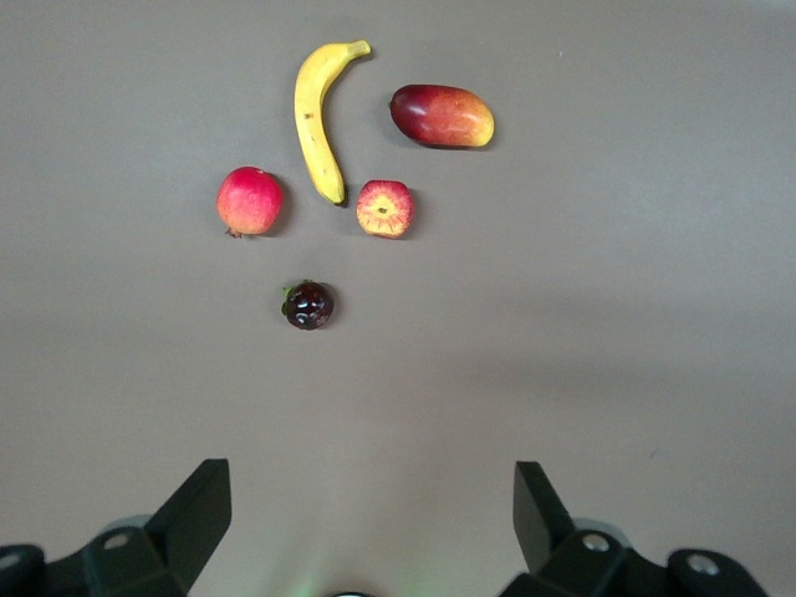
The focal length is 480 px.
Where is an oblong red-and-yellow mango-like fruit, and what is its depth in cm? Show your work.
Pixel: (435, 115)
Endpoints: (390, 113), (492, 118)
Apparent size = √((492 - 390)² + (118 - 113)²) = 102 px
Real size ≈ 11.7 cm
Distance = focal length · real size / apparent size = 480 · 11.7 / 102 = 55.1 cm
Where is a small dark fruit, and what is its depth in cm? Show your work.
Pixel: (307, 305)
Endpoints: (283, 302), (333, 308)
Apparent size = √((333 - 283)² + (308 - 302)²) = 50 px
Real size ≈ 6.1 cm
Distance = focal length · real size / apparent size = 480 · 6.1 / 50 = 58.6 cm
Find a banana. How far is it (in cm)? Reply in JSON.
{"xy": [325, 65], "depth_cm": 55.3}
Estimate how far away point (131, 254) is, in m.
0.637
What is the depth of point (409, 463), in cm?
66.6
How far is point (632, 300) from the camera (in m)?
0.613
